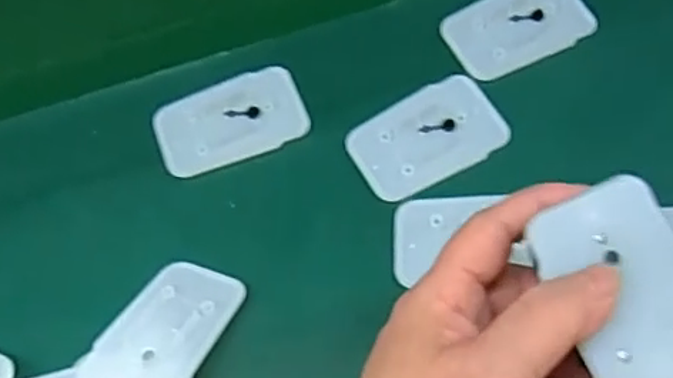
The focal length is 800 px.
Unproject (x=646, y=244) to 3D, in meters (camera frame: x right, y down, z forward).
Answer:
(0.100, 0.018, 0.254)

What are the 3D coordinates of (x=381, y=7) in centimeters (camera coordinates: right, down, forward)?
(2.4, -9.3, 41.3)

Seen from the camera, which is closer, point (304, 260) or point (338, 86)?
point (304, 260)

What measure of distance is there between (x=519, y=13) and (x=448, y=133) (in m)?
0.08

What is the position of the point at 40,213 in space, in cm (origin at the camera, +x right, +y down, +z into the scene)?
(-13.8, 1.2, 37.8)

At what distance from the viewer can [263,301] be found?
343 millimetres

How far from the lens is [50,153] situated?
1.278 ft

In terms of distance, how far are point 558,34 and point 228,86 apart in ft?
0.54

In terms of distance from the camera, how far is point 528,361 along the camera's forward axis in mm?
225

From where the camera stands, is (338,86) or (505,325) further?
(338,86)

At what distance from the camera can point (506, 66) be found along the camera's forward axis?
38.6cm

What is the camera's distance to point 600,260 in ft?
0.83

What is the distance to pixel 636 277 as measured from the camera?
0.25 m

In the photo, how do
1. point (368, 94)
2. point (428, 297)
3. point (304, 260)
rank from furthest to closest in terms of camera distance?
point (368, 94), point (304, 260), point (428, 297)

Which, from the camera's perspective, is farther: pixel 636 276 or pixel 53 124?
pixel 53 124

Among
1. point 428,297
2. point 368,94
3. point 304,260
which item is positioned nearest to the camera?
point 428,297

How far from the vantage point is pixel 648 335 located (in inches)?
9.77

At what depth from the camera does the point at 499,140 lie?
370 mm

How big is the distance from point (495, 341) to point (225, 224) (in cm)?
17.2

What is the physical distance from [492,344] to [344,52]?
0.682ft

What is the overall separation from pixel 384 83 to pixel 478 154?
2.32 inches

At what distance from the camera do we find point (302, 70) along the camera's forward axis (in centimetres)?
39.6

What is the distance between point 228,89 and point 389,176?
93 millimetres
